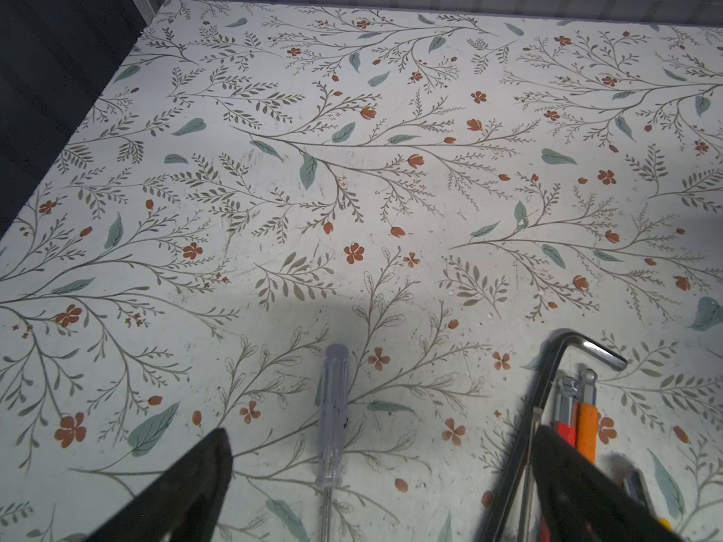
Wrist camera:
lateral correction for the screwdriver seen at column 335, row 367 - 2.6 cm left
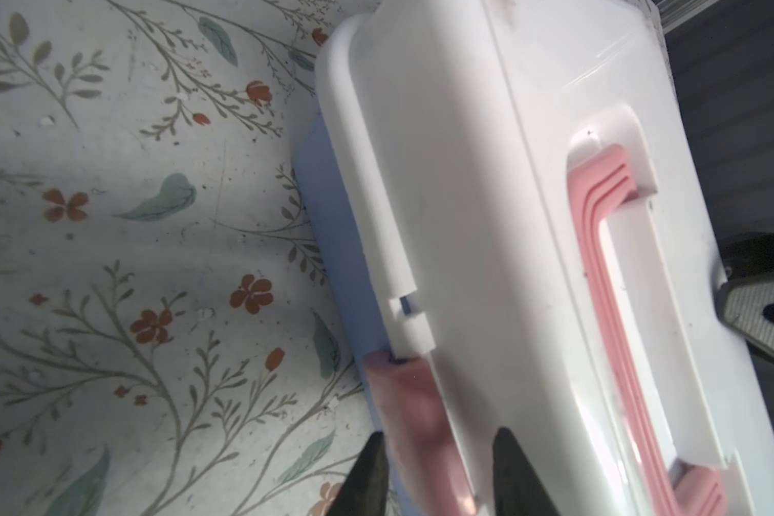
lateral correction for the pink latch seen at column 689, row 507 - 8.5 cm right
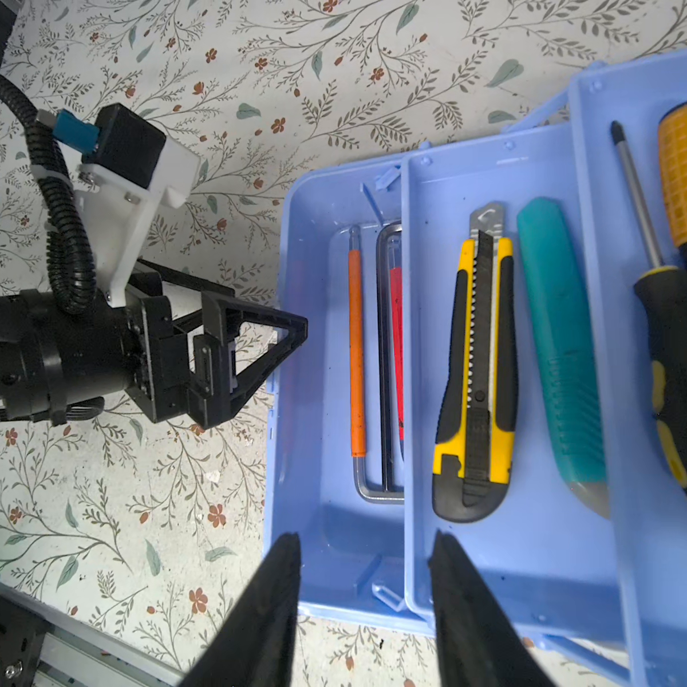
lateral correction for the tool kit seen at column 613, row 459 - 9.3 cm right
